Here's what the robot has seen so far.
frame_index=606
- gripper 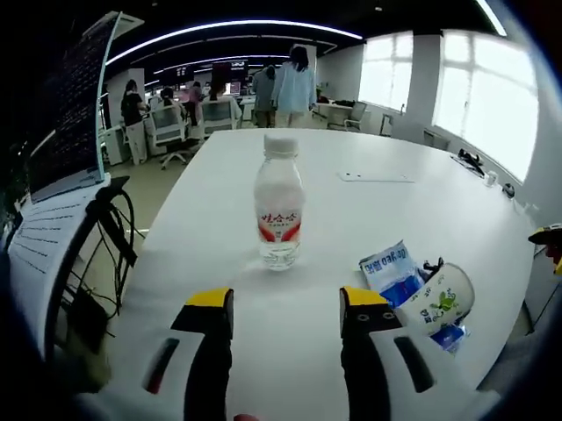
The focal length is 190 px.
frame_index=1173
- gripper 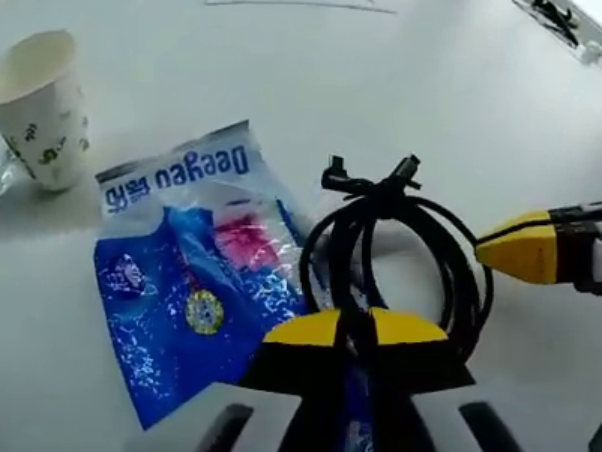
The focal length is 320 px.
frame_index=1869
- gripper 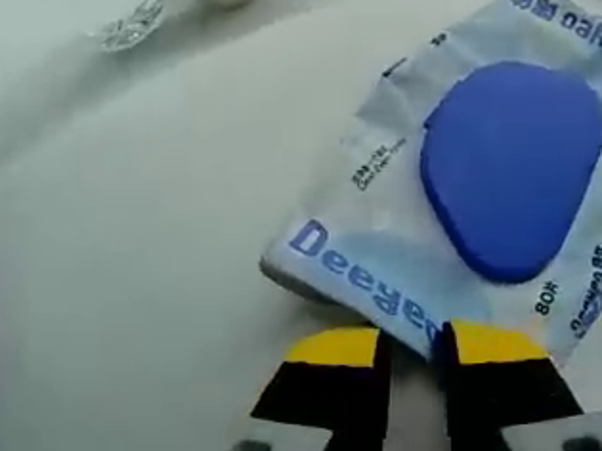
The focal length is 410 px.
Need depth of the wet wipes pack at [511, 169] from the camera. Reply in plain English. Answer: The wet wipes pack at [511, 169] has a depth from the camera of 137 millimeters.
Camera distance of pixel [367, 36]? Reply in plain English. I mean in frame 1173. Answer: In camera coordinates, pixel [367, 36] has a depth of 322 millimeters.
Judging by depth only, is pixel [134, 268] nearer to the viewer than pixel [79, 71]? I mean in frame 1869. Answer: Yep
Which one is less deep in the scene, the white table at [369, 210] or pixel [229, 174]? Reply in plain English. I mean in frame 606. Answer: From the camera's viewpoint, the closer of the white table at [369, 210] and pixel [229, 174] is the white table at [369, 210].
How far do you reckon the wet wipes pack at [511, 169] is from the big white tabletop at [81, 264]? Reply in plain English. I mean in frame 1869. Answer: The vector from the wet wipes pack at [511, 169] to the big white tabletop at [81, 264] has a length of 187 millimeters.
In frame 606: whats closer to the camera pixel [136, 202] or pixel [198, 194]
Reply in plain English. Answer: Of pixel [136, 202] and pixel [198, 194], the shallower in depth is pixel [198, 194].
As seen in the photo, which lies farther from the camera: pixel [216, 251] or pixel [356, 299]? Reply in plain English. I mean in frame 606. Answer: Given pixel [216, 251] and pixel [356, 299], the farther one from the lens is pixel [216, 251].
